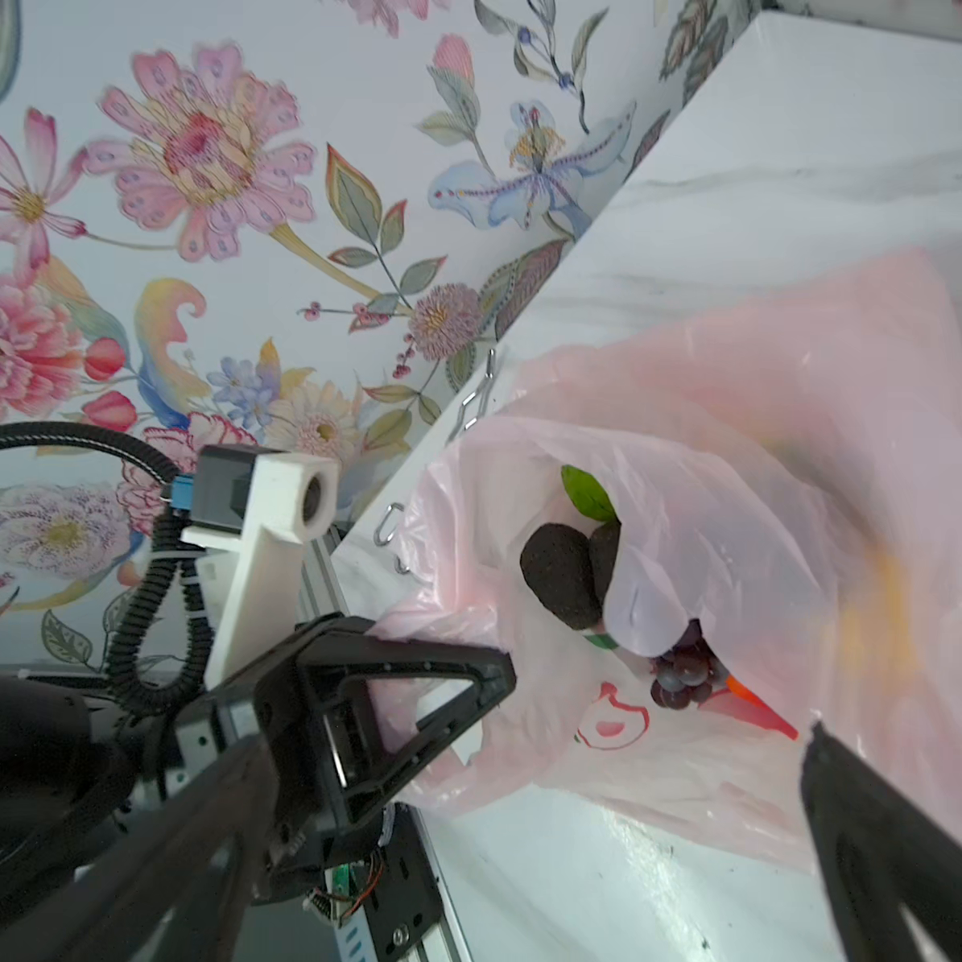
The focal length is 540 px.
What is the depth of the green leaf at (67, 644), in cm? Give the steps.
True size ≈ 6.7 cm
Opposite edges: (40, 624), (88, 660)
Size in pixels = √((88 - 40)² + (660 - 624)²) = 60 px
Distance = focal length · true size / size in pixels = 540 · 6.7 / 60 = 60.3 cm
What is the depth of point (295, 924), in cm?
49.9
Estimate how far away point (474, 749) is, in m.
0.239
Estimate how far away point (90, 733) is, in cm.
19.3
